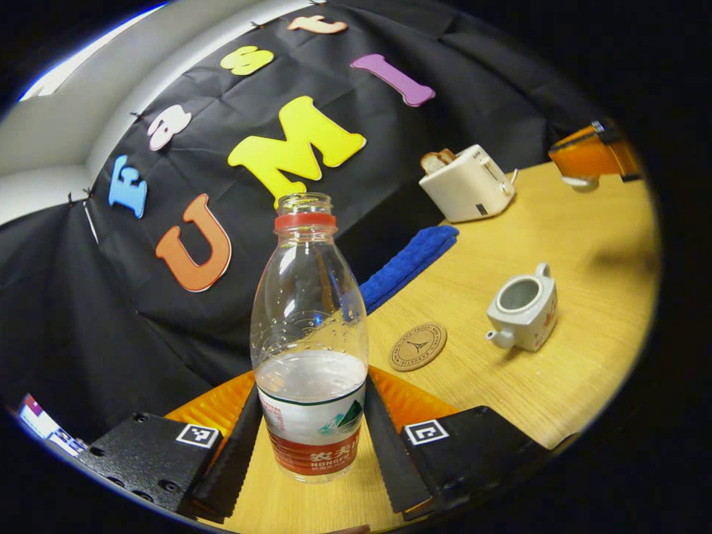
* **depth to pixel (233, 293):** 0.61 m.
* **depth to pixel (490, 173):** 0.40 m.
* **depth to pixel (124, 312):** 0.51 m.
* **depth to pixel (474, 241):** 0.48 m.
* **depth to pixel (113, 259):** 0.54 m.
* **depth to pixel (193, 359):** 0.61 m.
